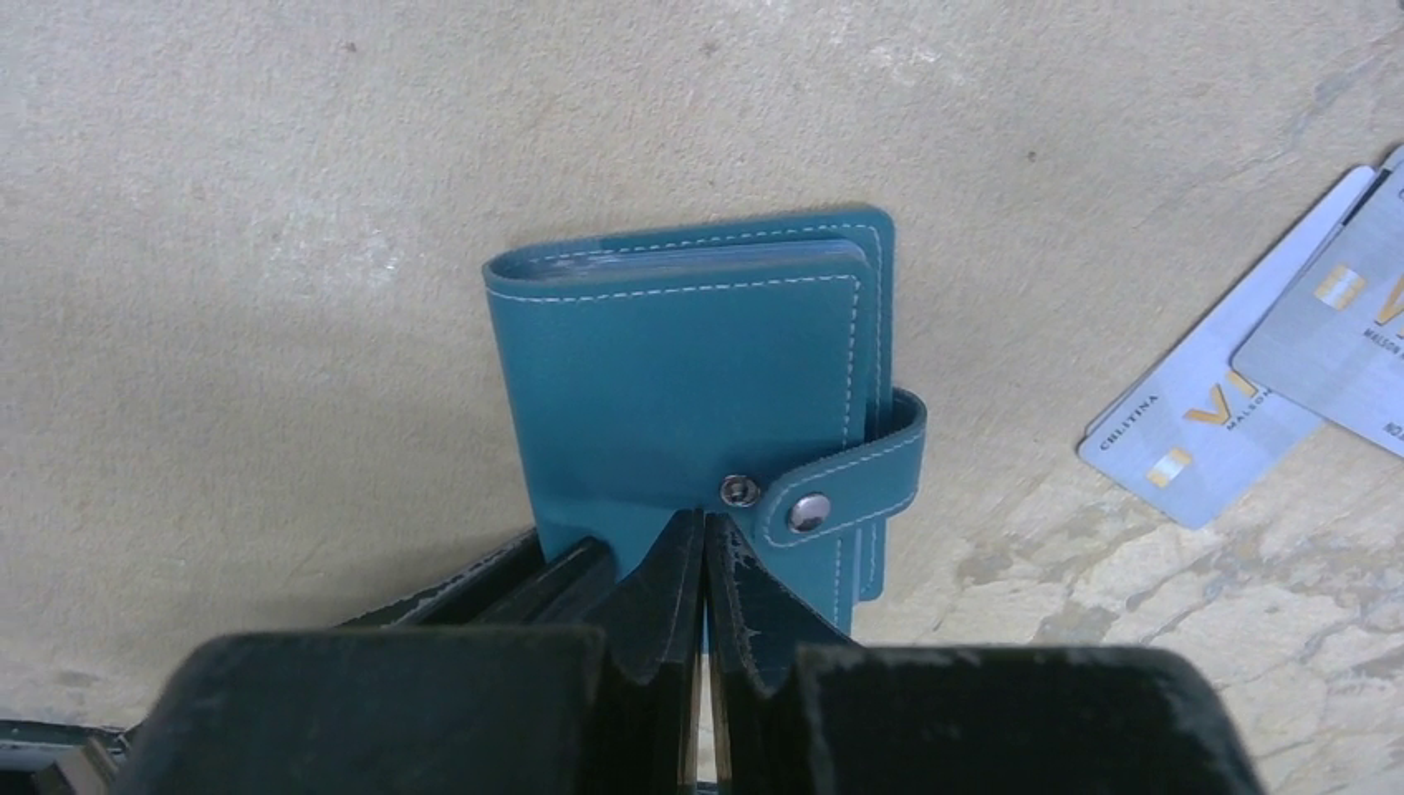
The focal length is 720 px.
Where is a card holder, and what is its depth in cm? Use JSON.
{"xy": [694, 340], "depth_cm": 13.6}
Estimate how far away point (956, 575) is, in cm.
20.1
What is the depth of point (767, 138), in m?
0.137
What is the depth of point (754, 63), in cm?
13.0
